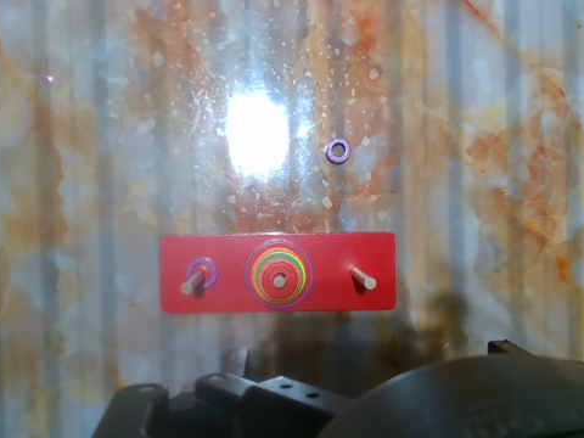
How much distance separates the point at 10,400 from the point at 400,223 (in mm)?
335

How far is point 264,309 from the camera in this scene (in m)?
0.417

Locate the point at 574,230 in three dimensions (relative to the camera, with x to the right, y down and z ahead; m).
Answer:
(0.218, 0.009, 0.434)

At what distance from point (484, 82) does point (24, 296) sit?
392 mm

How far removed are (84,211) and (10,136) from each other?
81 millimetres

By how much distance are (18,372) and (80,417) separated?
0.196ft

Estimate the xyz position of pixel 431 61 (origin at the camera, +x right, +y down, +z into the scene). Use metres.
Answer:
(0.107, -0.121, 0.428)

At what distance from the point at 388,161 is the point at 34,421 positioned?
13.49 inches

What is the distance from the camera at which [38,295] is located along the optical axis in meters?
0.423

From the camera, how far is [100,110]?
0.422 m

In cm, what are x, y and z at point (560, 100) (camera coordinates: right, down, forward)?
(20.5, -9.1, 43.1)

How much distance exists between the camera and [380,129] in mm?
428

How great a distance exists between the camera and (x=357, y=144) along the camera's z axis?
16.85 inches

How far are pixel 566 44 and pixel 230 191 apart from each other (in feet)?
0.920

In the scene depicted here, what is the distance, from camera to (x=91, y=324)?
0.424m

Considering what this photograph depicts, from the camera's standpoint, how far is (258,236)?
420mm

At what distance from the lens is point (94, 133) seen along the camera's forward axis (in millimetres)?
422

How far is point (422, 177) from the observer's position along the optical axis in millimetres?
430
